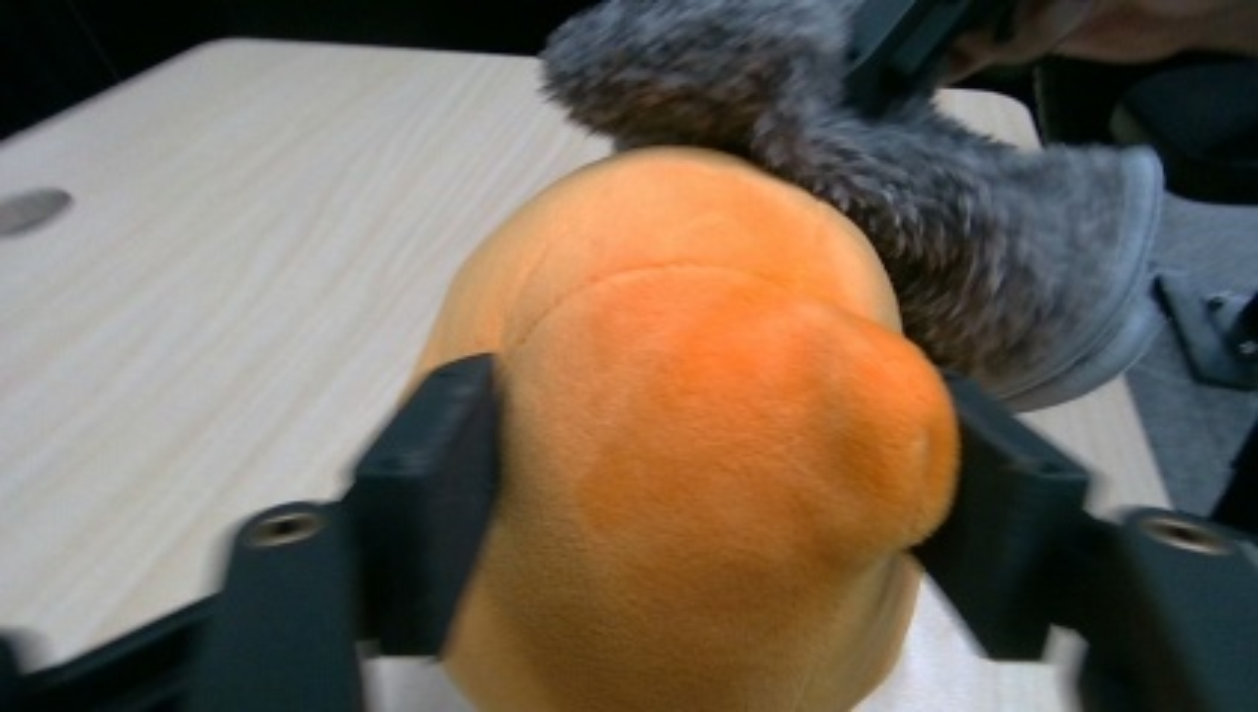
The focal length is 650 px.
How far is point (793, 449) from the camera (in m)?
0.074
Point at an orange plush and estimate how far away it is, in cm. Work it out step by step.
Pixel: (731, 428)
Edge pixels: (502, 430), (953, 430)
Span in pixels = 953 − 502 = 451 px
True span ≈ 5.6 cm
Depth = focal length × true span ÷ span in pixels = 650 × 5.6 ÷ 451 = 8.1 cm
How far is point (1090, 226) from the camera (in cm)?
11.4
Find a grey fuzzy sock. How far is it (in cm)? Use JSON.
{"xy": [1007, 229], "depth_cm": 11.4}
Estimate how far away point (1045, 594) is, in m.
0.071
